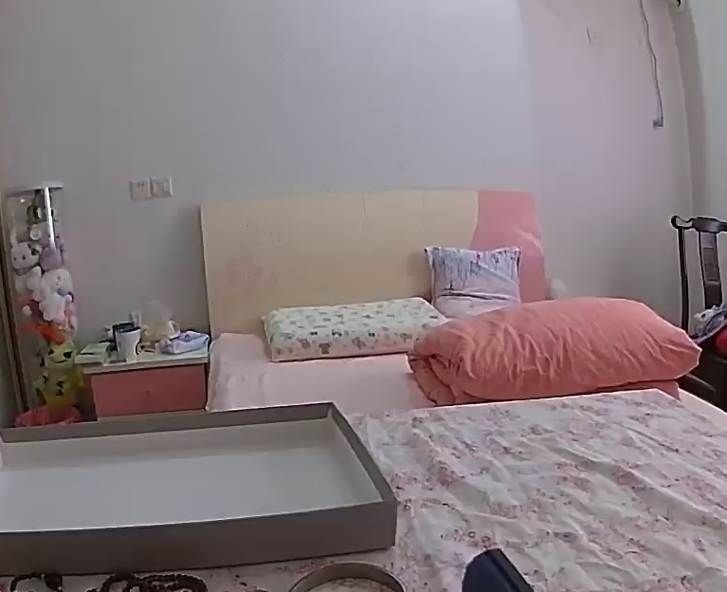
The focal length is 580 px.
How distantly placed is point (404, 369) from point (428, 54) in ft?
4.816

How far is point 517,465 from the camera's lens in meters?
0.469

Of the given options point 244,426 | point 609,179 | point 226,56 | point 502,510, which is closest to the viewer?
point 502,510

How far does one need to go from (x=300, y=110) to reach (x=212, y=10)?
0.582 m

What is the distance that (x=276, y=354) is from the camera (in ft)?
6.426

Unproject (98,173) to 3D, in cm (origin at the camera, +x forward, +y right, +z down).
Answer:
(221.1, -106.1, -53.9)

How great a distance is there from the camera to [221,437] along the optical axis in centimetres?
50.7

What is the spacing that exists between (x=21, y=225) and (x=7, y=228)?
0.331ft

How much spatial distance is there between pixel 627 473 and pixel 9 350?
2396mm

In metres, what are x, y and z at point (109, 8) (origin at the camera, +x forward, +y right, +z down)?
(2.138, -0.992, -1.287)

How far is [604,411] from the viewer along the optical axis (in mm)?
601

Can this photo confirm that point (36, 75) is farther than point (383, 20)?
No

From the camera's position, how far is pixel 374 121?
2.444m

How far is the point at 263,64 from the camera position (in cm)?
231.6

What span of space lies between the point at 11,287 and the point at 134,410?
0.766 m

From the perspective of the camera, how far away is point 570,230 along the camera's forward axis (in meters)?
2.704

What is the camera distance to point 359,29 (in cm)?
238.7

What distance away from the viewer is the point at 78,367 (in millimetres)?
1981

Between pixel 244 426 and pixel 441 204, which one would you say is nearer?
pixel 244 426

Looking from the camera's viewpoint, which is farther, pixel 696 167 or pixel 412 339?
pixel 696 167

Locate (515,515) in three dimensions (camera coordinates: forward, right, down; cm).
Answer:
(38.4, 11.3, 14.8)

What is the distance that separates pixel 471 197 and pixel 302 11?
1.066 meters

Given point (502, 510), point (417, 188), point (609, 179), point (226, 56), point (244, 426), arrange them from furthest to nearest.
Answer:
point (609, 179) > point (417, 188) > point (226, 56) > point (244, 426) > point (502, 510)
